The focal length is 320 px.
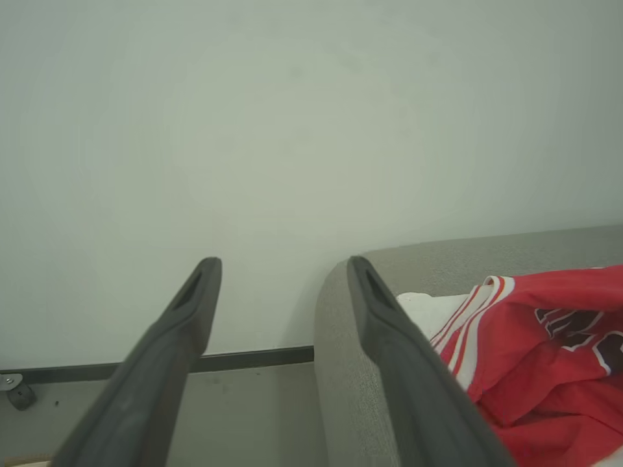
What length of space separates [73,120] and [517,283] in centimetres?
58.2

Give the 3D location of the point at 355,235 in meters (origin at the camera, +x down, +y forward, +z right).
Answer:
(0.003, 0.571, 0.078)

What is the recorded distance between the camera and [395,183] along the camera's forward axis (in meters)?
0.53

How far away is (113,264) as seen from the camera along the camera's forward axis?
0.57m

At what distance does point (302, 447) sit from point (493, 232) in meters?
0.52

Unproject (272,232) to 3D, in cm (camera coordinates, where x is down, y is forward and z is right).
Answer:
(-0.2, 56.0, -6.9)

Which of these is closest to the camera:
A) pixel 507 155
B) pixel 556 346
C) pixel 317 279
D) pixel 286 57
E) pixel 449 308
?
pixel 556 346

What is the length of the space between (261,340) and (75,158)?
1.568ft

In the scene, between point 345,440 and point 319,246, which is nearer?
point 345,440

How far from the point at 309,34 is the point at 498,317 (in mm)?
405

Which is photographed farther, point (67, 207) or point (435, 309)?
point (67, 207)

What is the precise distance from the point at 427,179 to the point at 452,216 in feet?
0.28

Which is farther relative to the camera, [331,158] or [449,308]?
[331,158]

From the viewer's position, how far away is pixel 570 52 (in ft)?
1.48

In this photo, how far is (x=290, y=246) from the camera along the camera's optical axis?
57.6 cm

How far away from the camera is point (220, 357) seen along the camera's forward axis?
2.271 ft

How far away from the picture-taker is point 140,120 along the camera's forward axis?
0.46 metres

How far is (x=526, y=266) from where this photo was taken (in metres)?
0.41

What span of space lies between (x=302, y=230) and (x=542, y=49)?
424mm

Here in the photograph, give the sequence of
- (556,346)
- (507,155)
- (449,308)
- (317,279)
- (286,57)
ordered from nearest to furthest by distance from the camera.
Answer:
(556,346) < (449,308) < (286,57) < (507,155) < (317,279)

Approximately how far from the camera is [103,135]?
0.47 metres

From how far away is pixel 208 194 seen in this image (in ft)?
1.72

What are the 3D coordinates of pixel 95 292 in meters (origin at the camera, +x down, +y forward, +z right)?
(0.115, 0.592, -0.424)
